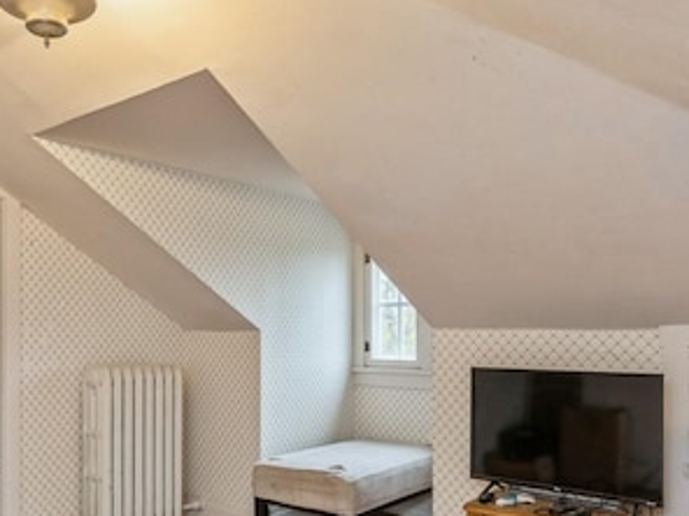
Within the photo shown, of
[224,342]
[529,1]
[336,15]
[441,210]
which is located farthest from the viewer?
[224,342]

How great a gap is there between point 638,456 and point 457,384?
97 centimetres

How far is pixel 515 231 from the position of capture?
112 inches

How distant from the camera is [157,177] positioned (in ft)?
13.0

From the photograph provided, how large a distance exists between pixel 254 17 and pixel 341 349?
3.25 metres

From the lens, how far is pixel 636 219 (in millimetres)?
2593

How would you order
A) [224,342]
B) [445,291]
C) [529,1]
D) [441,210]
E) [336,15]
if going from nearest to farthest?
[529,1], [336,15], [441,210], [445,291], [224,342]

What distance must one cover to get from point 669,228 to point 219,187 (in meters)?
2.58

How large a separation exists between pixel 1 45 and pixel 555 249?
7.35ft

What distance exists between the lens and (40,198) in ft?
12.7

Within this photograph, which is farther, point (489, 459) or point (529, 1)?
point (489, 459)

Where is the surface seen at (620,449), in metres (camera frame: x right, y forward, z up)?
(1.08, 2.97, -0.77)

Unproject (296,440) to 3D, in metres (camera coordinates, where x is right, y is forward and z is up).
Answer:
(-0.33, 4.76, -1.22)

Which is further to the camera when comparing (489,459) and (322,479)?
(322,479)

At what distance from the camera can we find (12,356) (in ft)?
12.6

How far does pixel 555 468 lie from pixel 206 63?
84.2 inches

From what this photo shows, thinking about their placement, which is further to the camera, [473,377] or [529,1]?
[473,377]

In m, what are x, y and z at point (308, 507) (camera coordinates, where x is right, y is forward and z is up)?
(-0.21, 4.01, -1.41)

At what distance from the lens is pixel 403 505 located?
4.96 metres

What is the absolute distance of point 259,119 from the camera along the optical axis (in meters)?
2.71

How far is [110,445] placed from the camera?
4.07 m

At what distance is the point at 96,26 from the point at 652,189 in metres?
1.91

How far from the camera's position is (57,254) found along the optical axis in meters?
4.14
